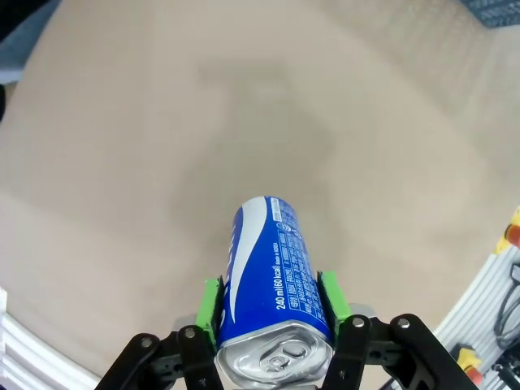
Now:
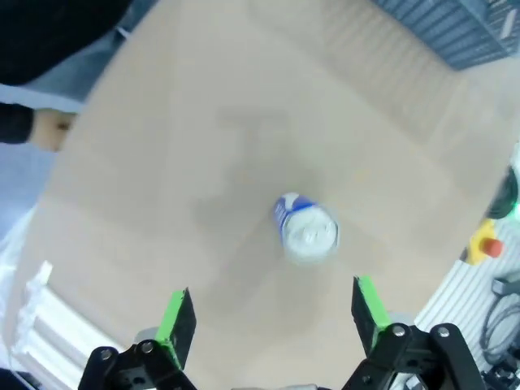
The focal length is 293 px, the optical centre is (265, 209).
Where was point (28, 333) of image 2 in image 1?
[7, 362]
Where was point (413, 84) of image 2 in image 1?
[440, 42]
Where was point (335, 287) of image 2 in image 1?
hidden
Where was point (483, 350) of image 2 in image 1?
[497, 336]
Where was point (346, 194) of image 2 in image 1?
[356, 194]
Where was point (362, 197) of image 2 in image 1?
[377, 197]
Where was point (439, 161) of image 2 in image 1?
[473, 143]
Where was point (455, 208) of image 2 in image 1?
[487, 202]
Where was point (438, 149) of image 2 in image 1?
[471, 129]
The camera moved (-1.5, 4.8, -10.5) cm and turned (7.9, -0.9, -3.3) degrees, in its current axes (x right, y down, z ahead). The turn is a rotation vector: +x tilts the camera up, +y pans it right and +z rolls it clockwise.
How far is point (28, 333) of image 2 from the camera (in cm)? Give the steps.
In image 1: (7, 362)
Lens distortion: too large to triangulate
Depth by eye ≈ 38.2 cm
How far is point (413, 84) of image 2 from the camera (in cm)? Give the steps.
In image 1: (440, 42)
Lens distortion: too large to triangulate
Depth by eye ≈ 36.0 cm
